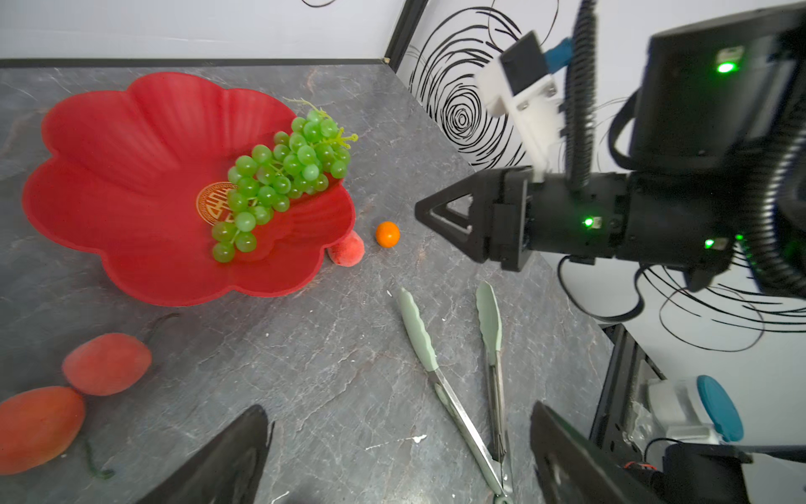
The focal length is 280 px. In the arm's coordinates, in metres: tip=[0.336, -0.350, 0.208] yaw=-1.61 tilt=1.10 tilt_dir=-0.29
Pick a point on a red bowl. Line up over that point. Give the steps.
Red bowl: at (121, 198)
Where the gripper would land: (295, 441)
Error right in the picture ≈ -0.190 m
Error up in the picture ≈ 0.175 m
Picture right, in the arm's axes = (cos(yaw), sin(yaw)) = (cos(-1.61), sin(-1.61)) = (-0.039, -0.999)
Picture up, in the arm's axes = (-sin(yaw), cos(yaw)) = (0.999, -0.039)
Move = error right × picture right + error up × picture up = -0.190 × (-0.039, -0.999) + 0.175 × (0.999, -0.039) = (0.182, 0.183) m
Target = tip + move = (0.336, -0.350) + (0.182, 0.183) = (0.518, -0.167) m
Length of the move = √(0.182² + 0.183²) = 0.258 m
Lined up before moving (within 0.02 m)? 0.258 ≥ 0.02, so no
